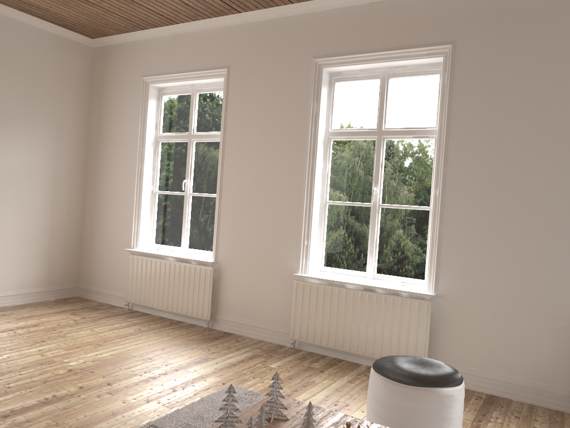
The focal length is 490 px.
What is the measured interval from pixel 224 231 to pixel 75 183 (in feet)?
7.25

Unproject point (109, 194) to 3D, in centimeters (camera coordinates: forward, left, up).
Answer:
(577, 205, 22)

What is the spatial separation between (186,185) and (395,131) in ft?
7.79

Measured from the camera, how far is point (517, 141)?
11.7 ft

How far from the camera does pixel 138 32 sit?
217 inches

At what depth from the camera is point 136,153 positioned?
5547 millimetres

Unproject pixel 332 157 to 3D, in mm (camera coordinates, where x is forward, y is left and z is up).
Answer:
(4539, -438, 520)

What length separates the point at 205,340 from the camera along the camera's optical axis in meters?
4.49

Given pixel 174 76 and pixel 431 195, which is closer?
pixel 431 195

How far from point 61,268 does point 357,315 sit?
12.0ft

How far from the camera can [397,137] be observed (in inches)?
166

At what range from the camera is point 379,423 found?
2.63 metres

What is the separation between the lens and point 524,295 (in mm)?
3509

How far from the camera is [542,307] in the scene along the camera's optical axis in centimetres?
345

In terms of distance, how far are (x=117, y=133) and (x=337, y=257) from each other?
3.01 metres

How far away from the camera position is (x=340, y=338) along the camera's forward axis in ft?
13.6

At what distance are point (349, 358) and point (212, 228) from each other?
2.01 metres

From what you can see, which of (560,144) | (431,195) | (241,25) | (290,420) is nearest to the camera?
(290,420)

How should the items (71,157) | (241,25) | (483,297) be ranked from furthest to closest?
(71,157), (241,25), (483,297)

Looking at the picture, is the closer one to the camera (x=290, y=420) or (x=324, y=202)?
(x=290, y=420)

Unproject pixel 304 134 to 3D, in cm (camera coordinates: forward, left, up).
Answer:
(446, -18, 72)

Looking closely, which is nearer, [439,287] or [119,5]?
[439,287]

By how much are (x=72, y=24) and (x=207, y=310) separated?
3451 millimetres
